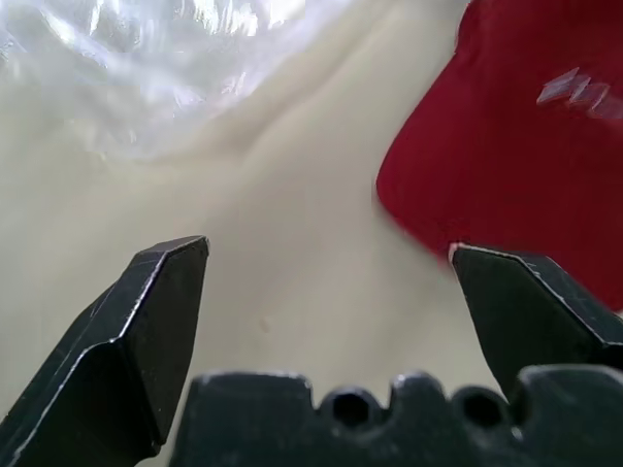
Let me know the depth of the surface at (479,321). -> 0.091 metres
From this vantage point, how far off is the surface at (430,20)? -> 0.262 metres
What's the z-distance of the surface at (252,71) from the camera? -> 0.260 metres
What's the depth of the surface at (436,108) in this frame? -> 0.233 metres
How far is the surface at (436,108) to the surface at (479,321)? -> 0.171 metres
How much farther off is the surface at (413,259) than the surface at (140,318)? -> 0.137 metres
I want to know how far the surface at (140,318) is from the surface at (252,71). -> 0.231 metres
